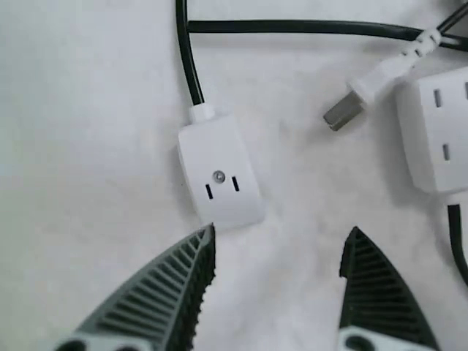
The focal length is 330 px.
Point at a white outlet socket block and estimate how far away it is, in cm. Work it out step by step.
Location: (433, 102)
Edge pixels: (432, 76), (432, 192)
Size in the image = 192 - 76 = 116 px
True size ~ 4.7 cm
Distance = focal length * true size / size in the image = 330 * 4.7 / 116 = 13.4 cm
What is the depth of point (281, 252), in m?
0.167
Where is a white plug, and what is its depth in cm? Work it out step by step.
Location: (221, 182)
Edge pixels: (196, 105), (236, 226)
Size in the image = sqrt((236 - 196)**2 + (226 - 105)**2) = 127 px
True size ~ 5.8 cm
Distance = focal length * true size / size in the image = 330 * 5.8 / 127 = 15.1 cm
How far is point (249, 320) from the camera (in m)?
0.175
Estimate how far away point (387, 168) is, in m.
0.156
